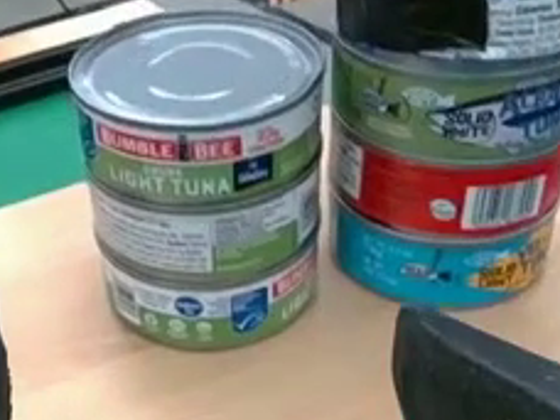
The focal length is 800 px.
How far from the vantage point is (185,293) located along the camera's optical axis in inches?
10.71

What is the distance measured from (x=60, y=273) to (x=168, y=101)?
116 mm

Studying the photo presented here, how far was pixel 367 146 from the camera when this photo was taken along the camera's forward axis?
28.0cm

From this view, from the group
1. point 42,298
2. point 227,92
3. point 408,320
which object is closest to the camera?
point 408,320

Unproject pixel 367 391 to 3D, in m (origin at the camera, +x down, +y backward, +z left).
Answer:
(0.060, -0.277, -0.027)

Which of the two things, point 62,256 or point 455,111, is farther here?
point 62,256

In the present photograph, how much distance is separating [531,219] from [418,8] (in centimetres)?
9.0

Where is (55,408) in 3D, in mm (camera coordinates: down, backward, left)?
(69, -267, 78)

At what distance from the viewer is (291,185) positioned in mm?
262

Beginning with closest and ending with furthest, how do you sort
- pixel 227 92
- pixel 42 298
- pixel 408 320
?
pixel 408 320 → pixel 227 92 → pixel 42 298

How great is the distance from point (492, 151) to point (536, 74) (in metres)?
0.027

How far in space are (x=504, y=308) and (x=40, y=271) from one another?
0.595 ft

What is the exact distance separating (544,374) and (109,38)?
0.225 metres

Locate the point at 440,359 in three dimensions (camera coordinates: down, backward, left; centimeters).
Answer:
(1.7, -9.8, -1.8)

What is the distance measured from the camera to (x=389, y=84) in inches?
10.31

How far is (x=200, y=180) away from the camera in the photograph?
9.61 inches

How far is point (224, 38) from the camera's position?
27.7 cm

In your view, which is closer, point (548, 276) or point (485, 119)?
point (485, 119)

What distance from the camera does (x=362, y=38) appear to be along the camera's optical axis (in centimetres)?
26.1

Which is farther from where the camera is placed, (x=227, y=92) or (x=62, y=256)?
(x=62, y=256)

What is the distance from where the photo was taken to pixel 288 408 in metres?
0.270

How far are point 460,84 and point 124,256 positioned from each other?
12.1 centimetres

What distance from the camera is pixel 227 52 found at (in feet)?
0.878
